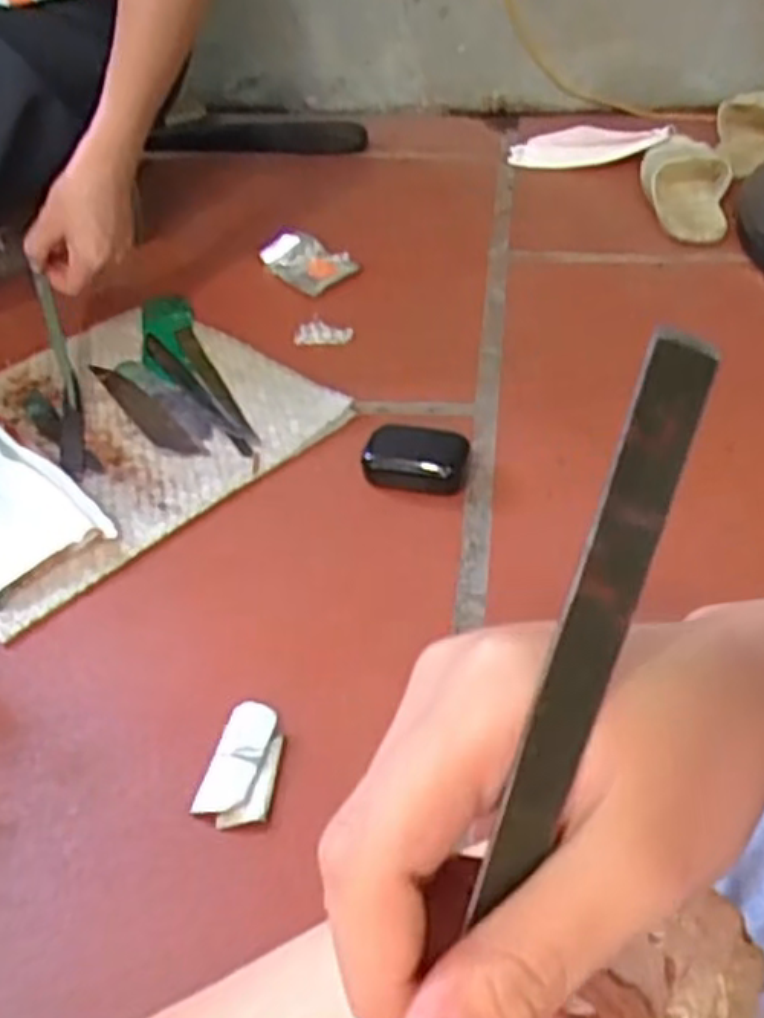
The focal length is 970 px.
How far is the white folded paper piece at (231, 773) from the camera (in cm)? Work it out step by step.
Opposite edges: (271, 706), (219, 828)
Physical size ≈ 7.3 cm
Size in pixels = √((271 - 219)² + (828 - 706)²) = 133 px
Depth = focal length · physical size / size in pixels = 970 · 7.3 / 133 = 53.2 cm
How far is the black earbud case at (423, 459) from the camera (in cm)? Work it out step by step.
Opposite edges: (362, 451), (468, 467)
Physical size ≈ 8.2 cm
Size in pixels = √((468 - 362)² + (467 - 451)²) = 107 px
Depth = focal length · physical size / size in pixels = 970 · 8.2 / 107 = 74.3 cm
